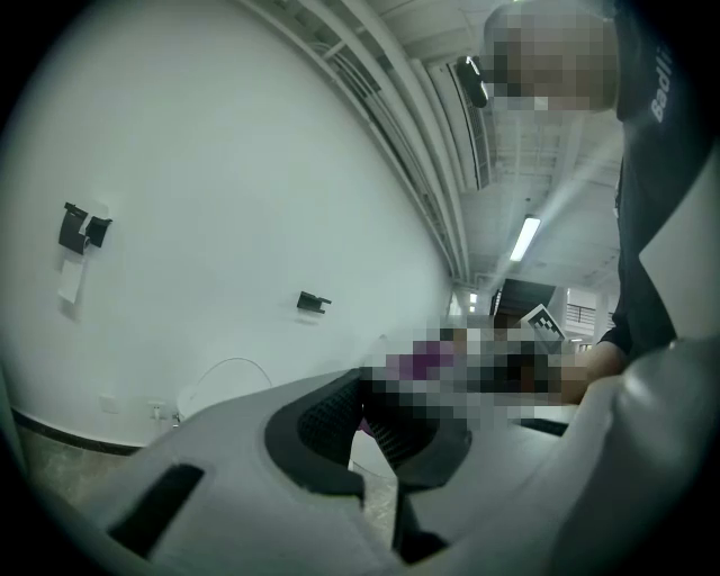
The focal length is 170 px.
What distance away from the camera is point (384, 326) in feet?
5.607

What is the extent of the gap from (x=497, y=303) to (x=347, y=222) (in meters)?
4.643

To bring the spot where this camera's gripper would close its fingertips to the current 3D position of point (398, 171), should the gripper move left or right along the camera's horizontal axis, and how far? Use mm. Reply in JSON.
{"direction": "right", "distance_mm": 376}

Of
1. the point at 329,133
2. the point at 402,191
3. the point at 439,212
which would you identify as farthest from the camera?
the point at 439,212

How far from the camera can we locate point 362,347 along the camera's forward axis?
147.6 centimetres

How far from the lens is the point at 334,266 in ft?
3.660

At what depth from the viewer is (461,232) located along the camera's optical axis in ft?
6.858

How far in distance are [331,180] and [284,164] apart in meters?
0.331

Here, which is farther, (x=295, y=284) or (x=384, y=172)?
(x=384, y=172)

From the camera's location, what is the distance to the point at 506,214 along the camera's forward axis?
5.729ft

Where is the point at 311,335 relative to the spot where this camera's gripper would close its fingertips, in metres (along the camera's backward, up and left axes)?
(-0.926, -0.253, 0.312)

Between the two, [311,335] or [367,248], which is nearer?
[311,335]

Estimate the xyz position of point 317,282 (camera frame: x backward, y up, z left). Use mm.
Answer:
(-1030, 30, 254)

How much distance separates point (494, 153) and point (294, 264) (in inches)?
81.70

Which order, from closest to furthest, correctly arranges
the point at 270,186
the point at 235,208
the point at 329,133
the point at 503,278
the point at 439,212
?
the point at 235,208 < the point at 270,186 < the point at 329,133 < the point at 439,212 < the point at 503,278

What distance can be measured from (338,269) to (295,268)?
1.043 feet

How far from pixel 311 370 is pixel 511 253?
10.087 feet

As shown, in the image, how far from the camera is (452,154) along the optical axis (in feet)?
3.808

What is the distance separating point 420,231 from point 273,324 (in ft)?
6.673

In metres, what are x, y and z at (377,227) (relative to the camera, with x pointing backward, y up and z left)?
(-1.414, 0.519, -0.160)

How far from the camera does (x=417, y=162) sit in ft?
4.494

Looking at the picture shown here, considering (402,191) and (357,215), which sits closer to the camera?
(357,215)

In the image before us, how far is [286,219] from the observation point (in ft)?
2.679

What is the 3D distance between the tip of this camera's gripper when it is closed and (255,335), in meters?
0.864

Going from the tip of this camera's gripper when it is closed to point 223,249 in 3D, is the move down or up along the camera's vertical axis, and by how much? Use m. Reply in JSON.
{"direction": "up", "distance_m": 0.221}

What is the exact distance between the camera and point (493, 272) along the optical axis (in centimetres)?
302.9

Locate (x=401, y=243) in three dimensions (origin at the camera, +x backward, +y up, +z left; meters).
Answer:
(-1.761, 0.476, -0.453)
